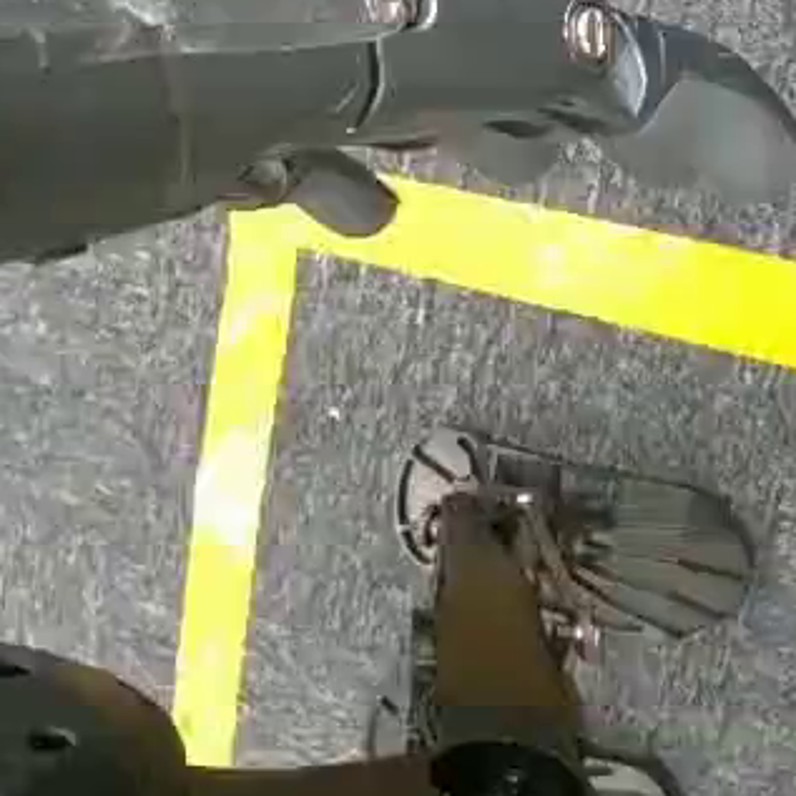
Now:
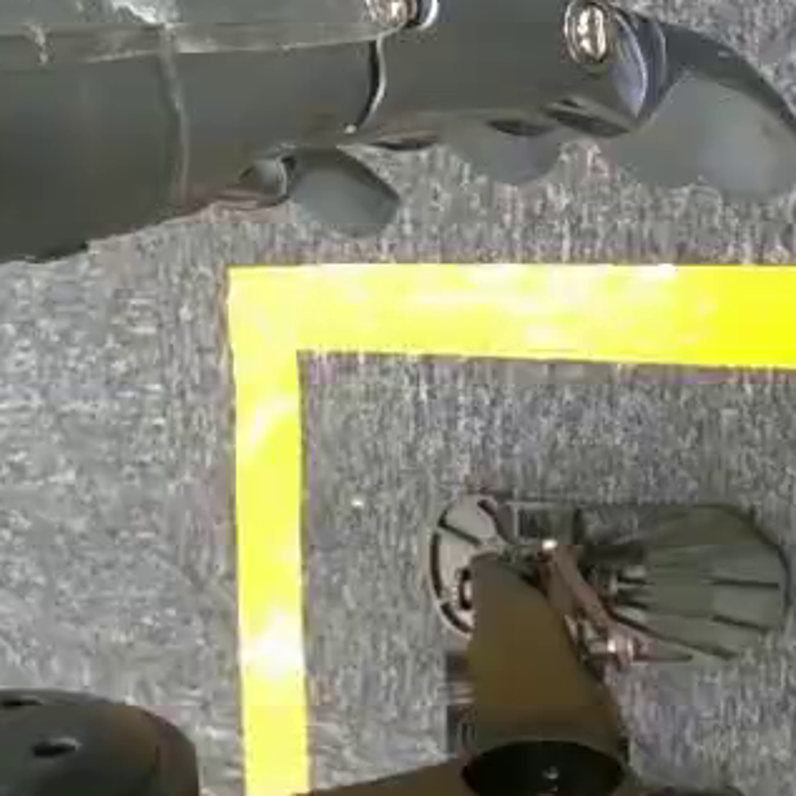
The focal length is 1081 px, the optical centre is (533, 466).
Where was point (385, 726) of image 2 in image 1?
[325, 635]
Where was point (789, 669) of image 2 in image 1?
[733, 655]
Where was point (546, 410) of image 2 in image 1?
[541, 359]
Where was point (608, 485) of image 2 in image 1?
[590, 446]
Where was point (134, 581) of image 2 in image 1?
[93, 445]
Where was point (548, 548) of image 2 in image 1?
[522, 501]
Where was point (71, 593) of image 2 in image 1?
[26, 445]
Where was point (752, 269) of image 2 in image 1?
[774, 261]
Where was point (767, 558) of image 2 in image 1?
[733, 547]
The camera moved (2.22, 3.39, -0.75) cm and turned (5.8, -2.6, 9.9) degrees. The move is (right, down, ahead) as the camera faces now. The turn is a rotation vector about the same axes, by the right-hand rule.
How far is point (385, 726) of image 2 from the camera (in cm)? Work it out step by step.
Match in image 1: (325, 635)
Lens distortion: small
With the camera's turn undone = (325, 635) rotated by (-5.8, 2.6, -9.9) degrees = (413, 777)
Shift in y = 777 - 726 = 51 px
Pixels from centre = 777 - 466 = 311 px
Depth = (focal length × move down - pixels from centre × move ahead) / shift = (1081 × 3.39 - 311 × (-0.75)) / 51 = (3664.59 - (-233.25)) / 51 = 3897.84 / 51 = 76.4 cm
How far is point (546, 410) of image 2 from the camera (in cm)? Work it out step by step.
Match in image 1: (541, 359)
Lens distortion: small
With the camera's turn undone = (541, 359) rotated by (-5.8, 2.6, -9.9) degrees = (581, 464)
Shift in y = 464 - 410 = 54 px
Pixels from centre = 464 - 466 = -2 px
Depth = (focal length × move down - pixels from centre × move ahead) / shift = (1081 × 3.39 - (-2) × (-0.75)) / 54 = (3664.59 - 1.5) / 54 = 3663.09 / 54 = 67.8 cm
